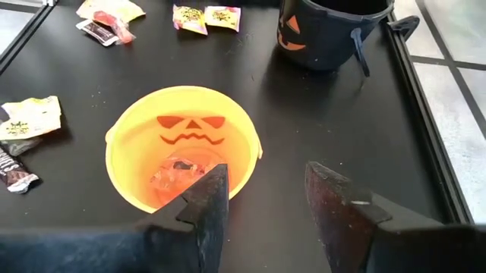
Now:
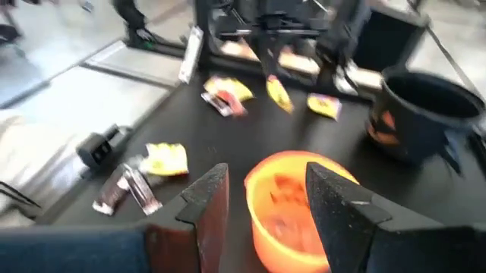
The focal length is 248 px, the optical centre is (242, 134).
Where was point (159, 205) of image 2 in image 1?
[30, 178]
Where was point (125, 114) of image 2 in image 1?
hidden
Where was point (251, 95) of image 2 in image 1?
[139, 11]
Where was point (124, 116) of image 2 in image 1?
hidden
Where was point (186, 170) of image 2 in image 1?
[58, 126]
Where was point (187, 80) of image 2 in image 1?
[49, 2]
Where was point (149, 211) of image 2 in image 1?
[15, 188]
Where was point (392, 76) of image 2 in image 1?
out of view
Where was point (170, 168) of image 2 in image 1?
[38, 129]
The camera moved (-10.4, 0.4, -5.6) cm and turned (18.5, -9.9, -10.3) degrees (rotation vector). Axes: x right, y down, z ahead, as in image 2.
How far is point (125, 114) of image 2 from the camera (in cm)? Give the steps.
Match in image 1: hidden, so can't triangulate
Estimated depth ≈ 178.9 cm
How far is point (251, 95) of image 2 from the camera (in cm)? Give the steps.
Match in image 1: (139, 11)
Lens distortion: small
Without the rotation = (139, 11) rotated by (-18.5, 9.9, 10.3) degrees = (207, 93)
Disparity in x = 207 - 251 = -44 px
Pixels from centre = 207 - 242 = -35 px
Depth = (focal length * move right - pixels from centre * move ahead) / disparity = (248 * (-10.4) - (-35) * (-5.6)) / (-44) = (-2579.2 - 196) / (-44) = -2775.2 / (-44) = 63.1 cm
